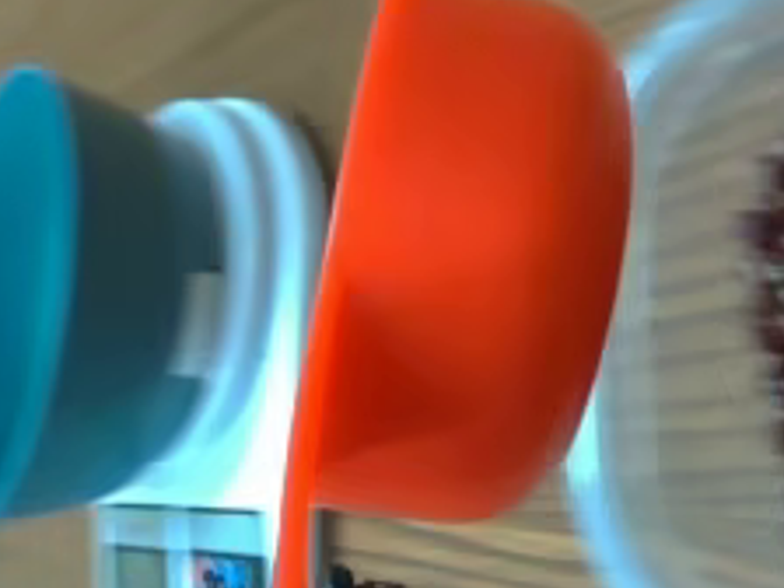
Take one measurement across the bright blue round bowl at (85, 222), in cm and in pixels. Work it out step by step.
Real size ≈ 13.6 cm
Edges: (36, 511), (104, 104)
Apparent size = √((104 − 36)² + (511 − 104)²) = 413 px
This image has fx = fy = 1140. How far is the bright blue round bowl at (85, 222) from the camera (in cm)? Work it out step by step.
Distance = focal length × real size ÷ apparent size = 1140 × 13.6 ÷ 413 = 37.5 cm
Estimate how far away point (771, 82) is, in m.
0.196
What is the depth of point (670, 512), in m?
0.267
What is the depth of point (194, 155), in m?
0.415
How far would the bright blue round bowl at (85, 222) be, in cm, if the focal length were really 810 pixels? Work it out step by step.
Distance = focal length × real size ÷ apparent size = 810 × 13.6 ÷ 413 = 26.7 cm
